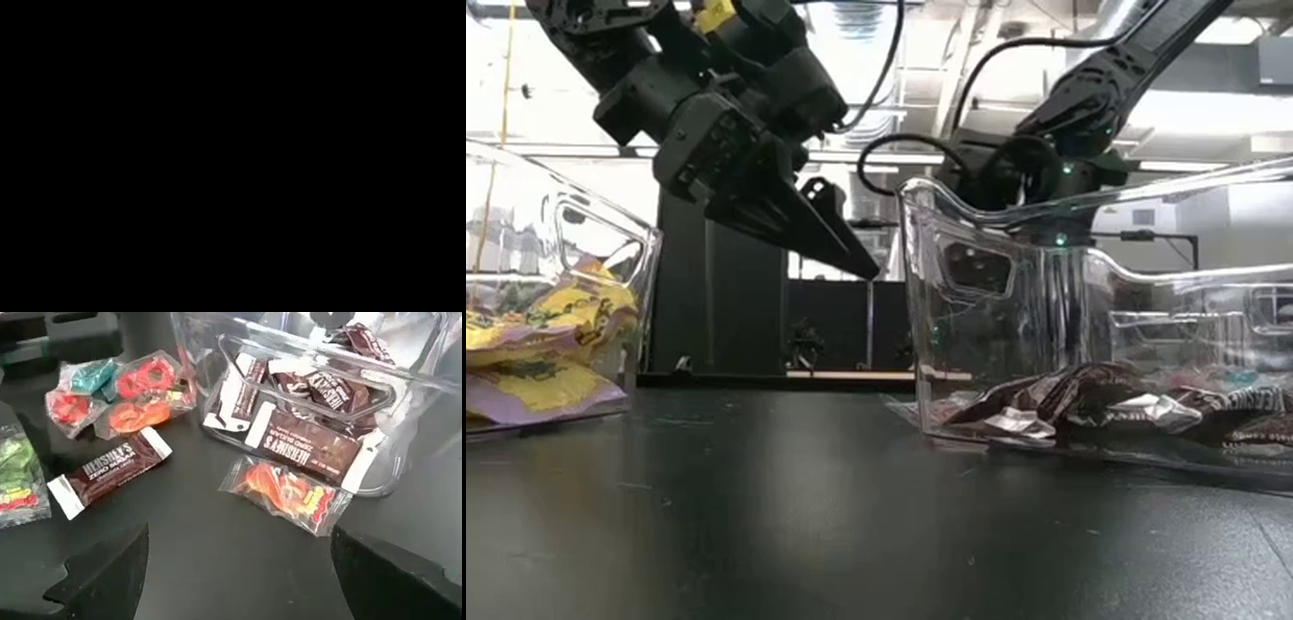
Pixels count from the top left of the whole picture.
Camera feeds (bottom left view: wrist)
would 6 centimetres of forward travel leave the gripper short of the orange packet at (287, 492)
yes
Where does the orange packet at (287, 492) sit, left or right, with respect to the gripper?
right
